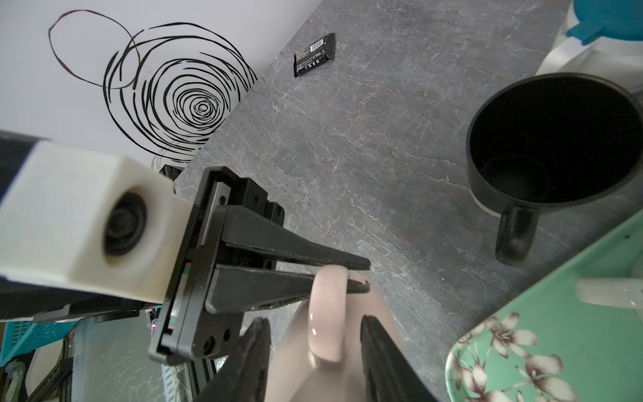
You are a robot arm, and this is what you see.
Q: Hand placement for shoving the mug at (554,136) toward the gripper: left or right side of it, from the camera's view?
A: right
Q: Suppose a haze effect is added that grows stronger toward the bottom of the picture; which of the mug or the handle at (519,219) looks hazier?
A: the handle
